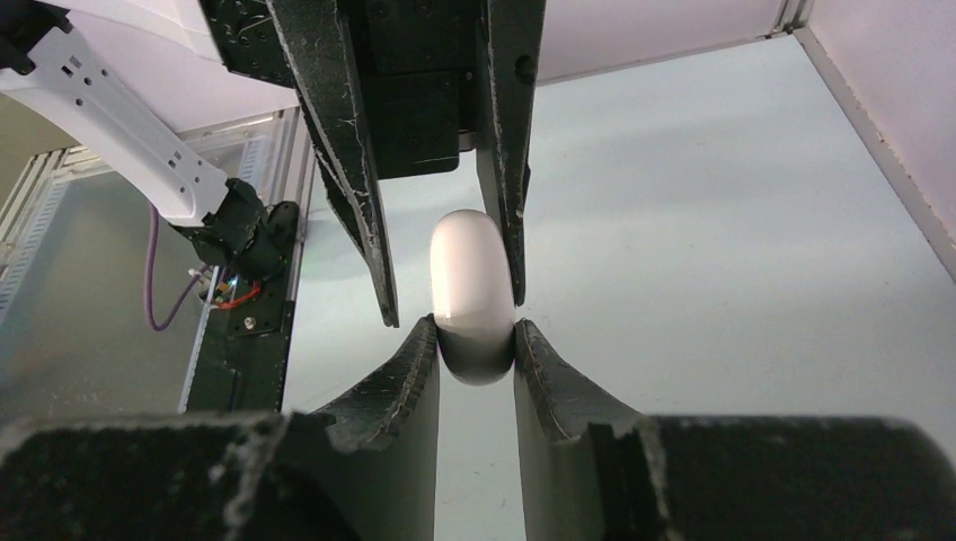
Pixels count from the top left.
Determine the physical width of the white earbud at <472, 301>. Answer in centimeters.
Best guess: 2.2 cm.
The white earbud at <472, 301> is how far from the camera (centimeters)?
Maybe 13.1 cm.
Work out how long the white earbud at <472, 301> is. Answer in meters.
close to 0.050 m
